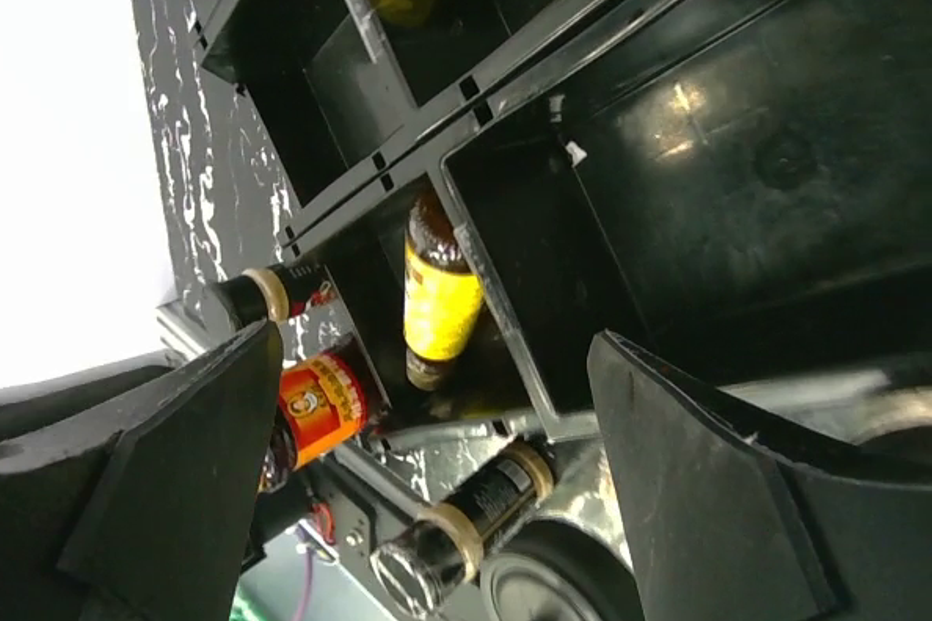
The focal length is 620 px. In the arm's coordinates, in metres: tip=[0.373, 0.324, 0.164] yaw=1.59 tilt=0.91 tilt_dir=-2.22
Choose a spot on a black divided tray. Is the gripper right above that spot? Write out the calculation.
Black divided tray: pixel (700, 184)
Spot straight below the gripper: (690, 222)
Gap right in the image: about 0.001 m
Gap up in the image: about 0.016 m
Image right, in the arm's axes = (cos(yaw), sin(yaw)) = (cos(1.59), sin(1.59)) = (-0.019, 1.000)
Image up, in the arm's axes = (-sin(yaw), cos(yaw)) = (-1.000, -0.019)
Move = gap right * image right + gap up * image up = 0.001 * (-0.019, 1.000) + 0.016 * (-1.000, -0.019) = (-0.016, 0.001) m
Goal = tip + move = (0.373, 0.324) + (-0.016, 0.001) = (0.357, 0.325) m
Distance to move = sqrt((-0.016)^2 + 0.001^2) = 0.016 m
Lined up (within 0.02 m)? 0.016 < 0.02, so yes
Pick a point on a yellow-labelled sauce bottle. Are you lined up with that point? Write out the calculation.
Yellow-labelled sauce bottle: pixel (441, 286)
Spot straight below the gripper: (690, 222)
Gap right in the image: about -0.077 m
Gap up in the image: about -0.031 m
Image right, in the arm's axes = (cos(yaw), sin(yaw)) = (cos(1.59), sin(1.59)) = (-0.019, 1.000)
Image up, in the arm's axes = (-sin(yaw), cos(yaw)) = (-1.000, -0.019)
Move = gap right * image right + gap up * image up = -0.077 * (-0.019, 1.000) + (-0.031) * (-1.000, -0.019) = (0.032, -0.076) m
Goal = tip + move = (0.373, 0.324) + (0.032, -0.076) = (0.405, 0.248) m
Distance to move = sqrt(0.032^2 + (-0.076)^2) = 0.082 m
Lined up (within 0.02 m)? 0.082 >= 0.02, so no
